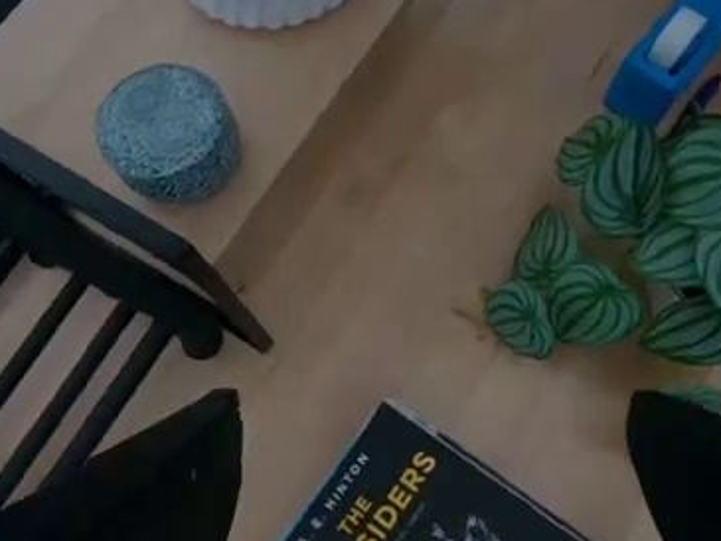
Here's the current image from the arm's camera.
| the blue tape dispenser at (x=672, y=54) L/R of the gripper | Right. |
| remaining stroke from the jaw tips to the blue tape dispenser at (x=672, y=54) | 37.5cm. |
